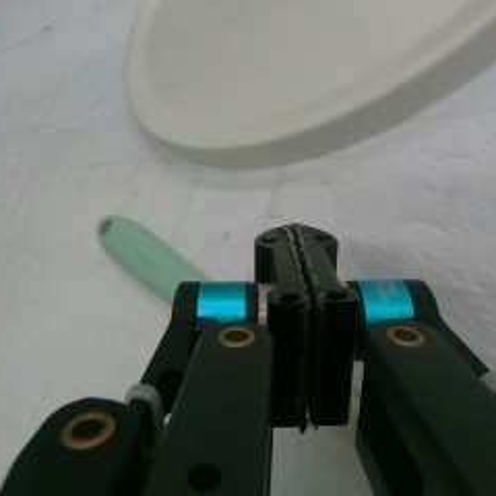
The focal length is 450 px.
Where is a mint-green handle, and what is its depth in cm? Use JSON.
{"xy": [135, 246], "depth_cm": 16.9}
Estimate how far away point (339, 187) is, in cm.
13.3
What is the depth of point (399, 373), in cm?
6.0
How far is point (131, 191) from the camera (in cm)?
19.4
